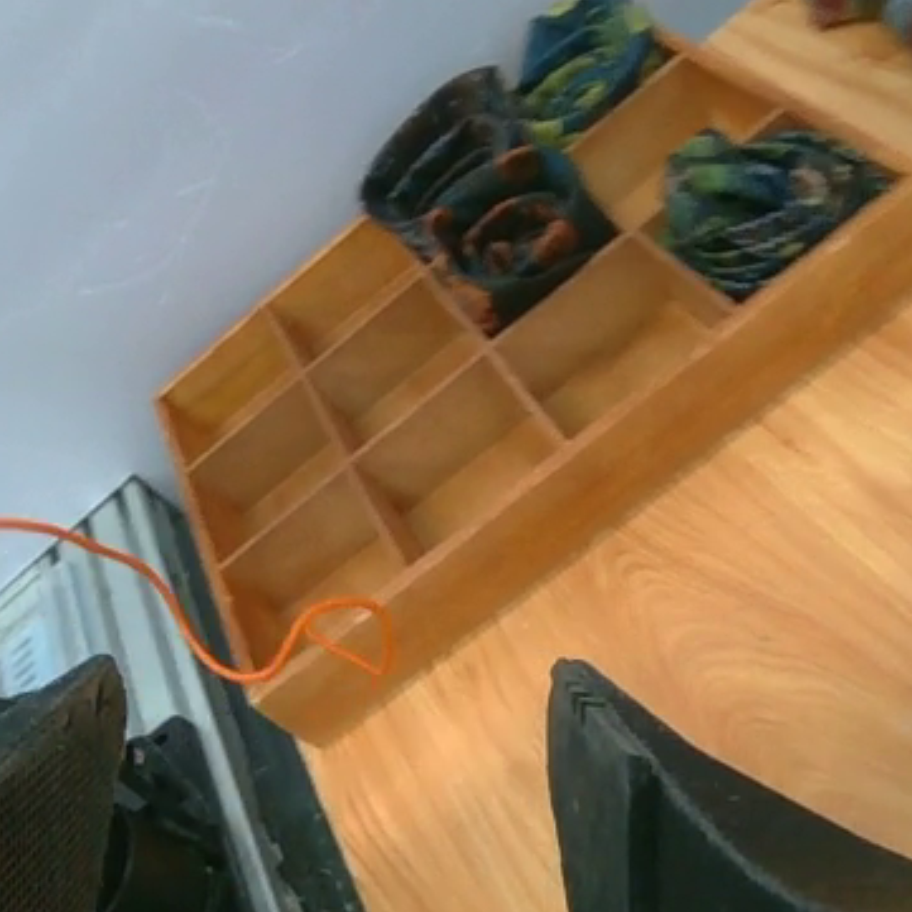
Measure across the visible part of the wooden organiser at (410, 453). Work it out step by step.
Actual size: about 34.0 cm
Edges: (213, 581), (821, 117)
Size in the image = sqrt((821 - 213)^2 + (581 - 117)^2) = 765 px
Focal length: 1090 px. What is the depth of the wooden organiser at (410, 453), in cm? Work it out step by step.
Depth = focal length * actual size / size in the image = 1090 * 34.0 / 765 = 48.4 cm
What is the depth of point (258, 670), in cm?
48.5
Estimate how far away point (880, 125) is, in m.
0.503
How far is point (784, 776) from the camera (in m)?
0.372
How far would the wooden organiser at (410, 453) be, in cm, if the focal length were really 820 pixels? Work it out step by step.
Depth = focal length * actual size / size in the image = 820 * 34.0 / 765 = 36.4 cm
